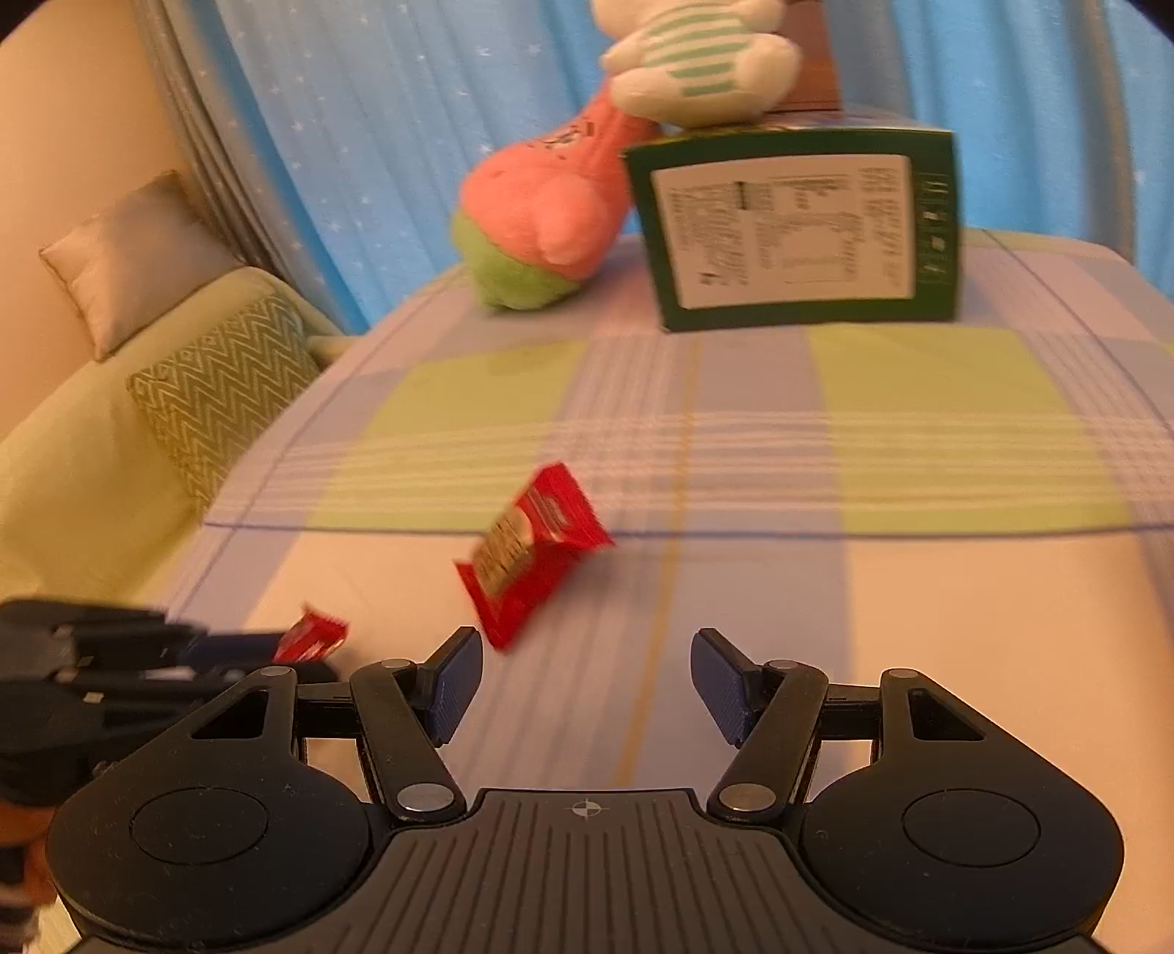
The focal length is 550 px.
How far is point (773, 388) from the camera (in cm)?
28.0
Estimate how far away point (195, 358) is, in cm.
88.3
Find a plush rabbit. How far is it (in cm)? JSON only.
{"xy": [687, 64], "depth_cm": 24.3}
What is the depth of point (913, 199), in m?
0.241
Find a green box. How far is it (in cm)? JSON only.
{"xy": [797, 216], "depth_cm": 27.3}
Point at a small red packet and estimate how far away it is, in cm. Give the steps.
Position in the image: (552, 528)
Opposite edges: (474, 605), (585, 498)
Size in pixels = √((585 - 474)² + (605 - 498)²) = 154 px
Physical size ≈ 6.2 cm
Depth = focal length · physical size / size in pixels = 550 · 6.2 / 154 = 22.1 cm
